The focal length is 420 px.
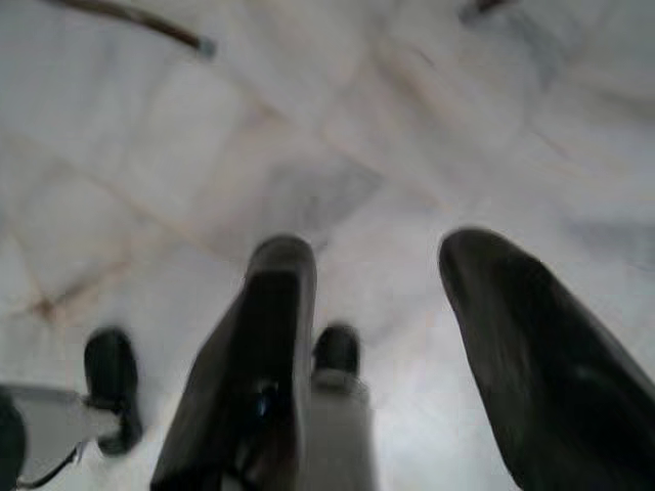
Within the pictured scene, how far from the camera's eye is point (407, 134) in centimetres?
67.8

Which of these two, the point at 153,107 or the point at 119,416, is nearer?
the point at 119,416

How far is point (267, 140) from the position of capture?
0.683m

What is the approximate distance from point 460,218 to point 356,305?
8.54 inches

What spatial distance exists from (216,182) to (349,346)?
0.340 metres

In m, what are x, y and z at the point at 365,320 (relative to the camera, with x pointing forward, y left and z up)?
(0.661, -0.061, -0.124)

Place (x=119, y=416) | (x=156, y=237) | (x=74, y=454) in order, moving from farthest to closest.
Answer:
(x=156, y=237), (x=119, y=416), (x=74, y=454)

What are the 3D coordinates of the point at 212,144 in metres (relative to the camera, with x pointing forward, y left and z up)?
(0.684, 0.191, 0.162)

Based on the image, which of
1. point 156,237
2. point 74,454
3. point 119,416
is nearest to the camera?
point 74,454

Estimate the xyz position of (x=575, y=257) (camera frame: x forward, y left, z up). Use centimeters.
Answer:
(66.1, -39.7, -2.3)

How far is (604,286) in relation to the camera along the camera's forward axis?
0.659 metres

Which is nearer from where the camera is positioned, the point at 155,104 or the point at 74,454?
the point at 74,454

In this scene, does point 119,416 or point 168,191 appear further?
point 168,191

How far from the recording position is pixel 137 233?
676 millimetres

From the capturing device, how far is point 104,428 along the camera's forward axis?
22.60 inches

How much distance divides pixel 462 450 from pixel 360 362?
208 millimetres

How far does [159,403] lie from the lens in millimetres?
657

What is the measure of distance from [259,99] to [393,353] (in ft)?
1.535

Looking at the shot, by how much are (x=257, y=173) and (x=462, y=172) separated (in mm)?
333

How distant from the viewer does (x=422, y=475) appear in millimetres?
647

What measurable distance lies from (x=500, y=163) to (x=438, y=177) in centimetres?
10.4

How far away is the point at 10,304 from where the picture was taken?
2.214ft

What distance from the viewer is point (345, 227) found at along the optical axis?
2.202 ft
